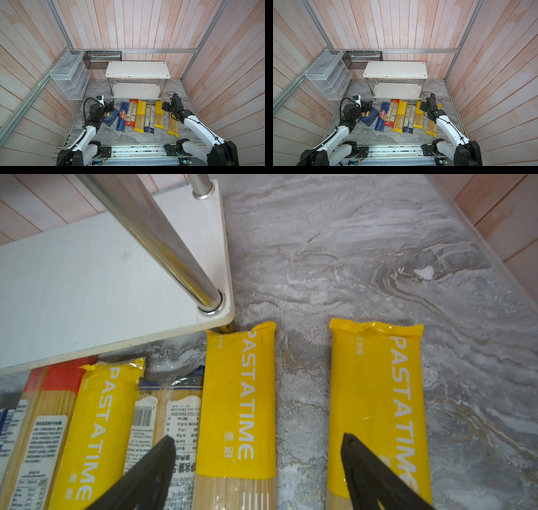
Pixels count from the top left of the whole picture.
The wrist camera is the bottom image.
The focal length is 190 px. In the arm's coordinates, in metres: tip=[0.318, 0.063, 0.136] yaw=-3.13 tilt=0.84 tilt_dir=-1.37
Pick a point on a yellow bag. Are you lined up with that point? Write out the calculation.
Yellow bag: pixel (235, 401)
Going straight down, the gripper lands at: (276, 427)
Offset right in the picture ~ -0.043 m
Offset up in the picture ~ 0.025 m
Picture right, in the arm's axes = (cos(yaw), sin(yaw)) = (cos(-3.13), sin(-3.13)) = (-1.000, -0.012)
Picture up, in the arm's axes = (-sin(yaw), cos(yaw)) = (0.012, -1.000)
Move = offset right * picture right + offset up * picture up = -0.043 * (-1.000, -0.012) + 0.025 * (0.012, -1.000) = (0.043, -0.024) m
Goal = tip + move = (0.318, 0.063) + (0.043, -0.024) = (0.361, 0.039) m
Distance to move = sqrt(0.043**2 + (-0.024)**2) = 0.049 m
Lined up (within 0.02 m)? 0.049 >= 0.02, so no
